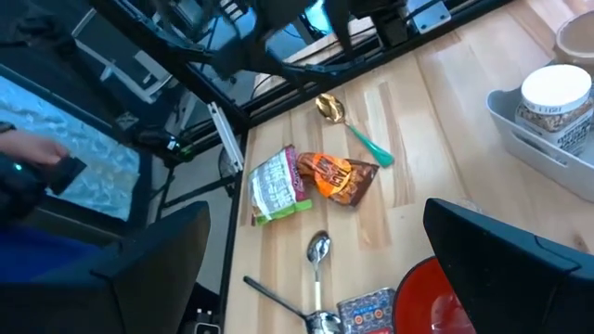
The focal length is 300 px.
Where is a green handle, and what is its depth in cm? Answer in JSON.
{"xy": [384, 158], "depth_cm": 44.0}
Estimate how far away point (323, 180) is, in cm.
45.8
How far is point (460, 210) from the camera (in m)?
0.093
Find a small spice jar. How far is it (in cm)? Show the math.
Pixel: (553, 112)
Edges: (548, 140), (565, 65)
Span in the image = √((565 - 548)² + (140 - 65)²) = 77 px
Actual span ≈ 6.4 cm
Depth = focal length × actual span / span in the image = 300 × 6.4 / 77 = 24.9 cm
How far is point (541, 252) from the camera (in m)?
0.066
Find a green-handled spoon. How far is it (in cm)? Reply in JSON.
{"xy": [330, 108], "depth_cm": 54.1}
